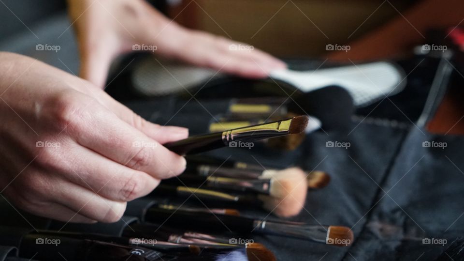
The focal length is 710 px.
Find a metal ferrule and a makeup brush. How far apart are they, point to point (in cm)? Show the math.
Metal ferrule: at (293, 230), depth ≈ 41.5 cm
Makeup brush: at (252, 226), depth ≈ 41.6 cm
Difference across the image ≈ 2.4 cm
Depth difference = 41.6 - 41.5 = 0.1 cm
Distance = sqrt(difference across the image^2 + depth difference^2) = sqrt(2.4^2 + 0.1^2) = 2.4 cm
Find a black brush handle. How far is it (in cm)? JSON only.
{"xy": [200, 220], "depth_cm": 42.3}
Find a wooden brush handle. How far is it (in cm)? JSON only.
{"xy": [196, 144], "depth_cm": 39.6}
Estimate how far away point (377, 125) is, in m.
0.52
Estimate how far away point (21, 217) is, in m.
0.43
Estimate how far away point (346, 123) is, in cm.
51.3
